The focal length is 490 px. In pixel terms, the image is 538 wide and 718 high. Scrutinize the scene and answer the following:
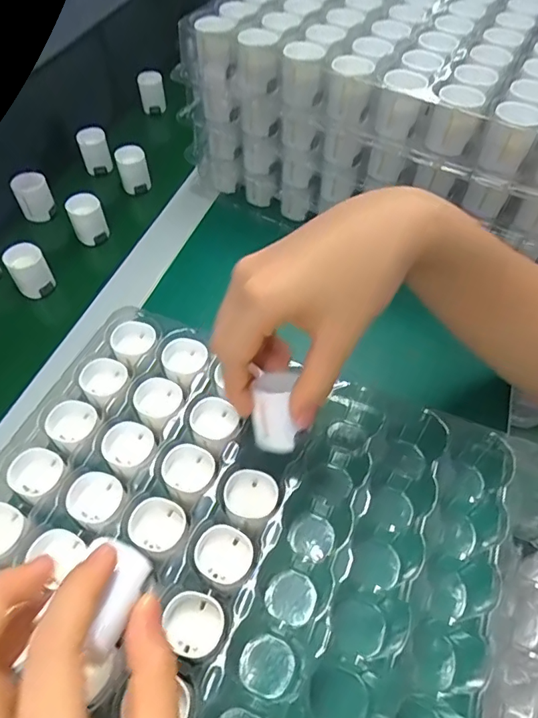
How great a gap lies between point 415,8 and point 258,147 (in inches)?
7.19

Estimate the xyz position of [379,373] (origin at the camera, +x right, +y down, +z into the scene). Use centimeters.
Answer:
(9.1, 1.2, 40.4)

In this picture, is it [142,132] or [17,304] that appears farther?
[142,132]

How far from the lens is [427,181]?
0.37 meters

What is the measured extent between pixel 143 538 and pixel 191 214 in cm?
31.9

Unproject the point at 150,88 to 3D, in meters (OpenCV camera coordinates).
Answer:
(-0.142, -0.323, 0.595)

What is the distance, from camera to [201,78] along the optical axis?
0.41m

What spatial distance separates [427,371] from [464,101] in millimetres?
190

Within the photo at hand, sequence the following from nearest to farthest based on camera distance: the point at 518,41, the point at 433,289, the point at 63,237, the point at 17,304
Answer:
the point at 433,289
the point at 518,41
the point at 17,304
the point at 63,237

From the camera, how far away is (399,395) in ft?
1.33

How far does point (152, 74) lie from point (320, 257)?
0.48 metres

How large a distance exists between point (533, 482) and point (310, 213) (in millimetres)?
288

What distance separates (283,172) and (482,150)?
17.0 centimetres

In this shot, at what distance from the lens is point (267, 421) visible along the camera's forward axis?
27.2 centimetres

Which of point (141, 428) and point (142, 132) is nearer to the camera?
point (141, 428)

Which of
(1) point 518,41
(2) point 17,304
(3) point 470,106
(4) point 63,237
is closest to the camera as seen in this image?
(3) point 470,106

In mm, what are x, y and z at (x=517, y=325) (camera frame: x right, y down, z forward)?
(142, -19, 282)

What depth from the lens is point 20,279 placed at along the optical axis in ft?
1.38

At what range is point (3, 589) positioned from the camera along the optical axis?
17.3 centimetres

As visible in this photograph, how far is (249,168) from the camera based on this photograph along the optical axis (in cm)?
45.8

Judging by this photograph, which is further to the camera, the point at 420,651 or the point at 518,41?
the point at 518,41

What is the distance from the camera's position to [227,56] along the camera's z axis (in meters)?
0.38

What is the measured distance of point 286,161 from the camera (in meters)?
0.43
